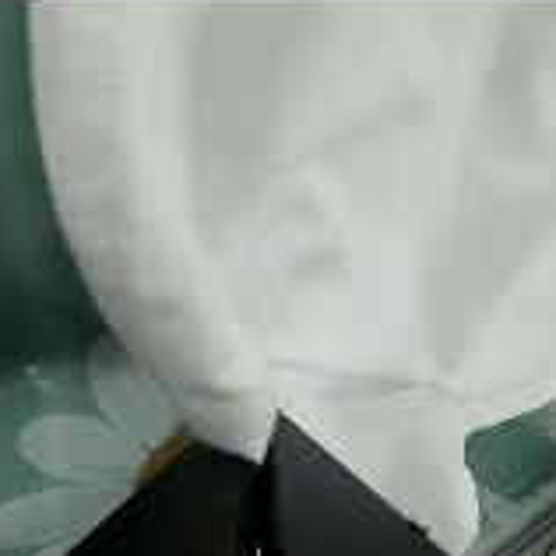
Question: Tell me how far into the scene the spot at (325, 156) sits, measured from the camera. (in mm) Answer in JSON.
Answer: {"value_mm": 181}

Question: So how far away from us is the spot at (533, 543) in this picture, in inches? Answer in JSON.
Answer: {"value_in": 22.5}

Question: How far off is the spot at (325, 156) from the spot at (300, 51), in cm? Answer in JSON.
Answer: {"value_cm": 2.7}

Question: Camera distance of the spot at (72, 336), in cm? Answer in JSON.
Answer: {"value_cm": 15.3}

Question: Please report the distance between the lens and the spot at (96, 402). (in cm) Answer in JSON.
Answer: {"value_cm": 16.8}

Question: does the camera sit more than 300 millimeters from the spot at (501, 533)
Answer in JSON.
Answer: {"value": true}

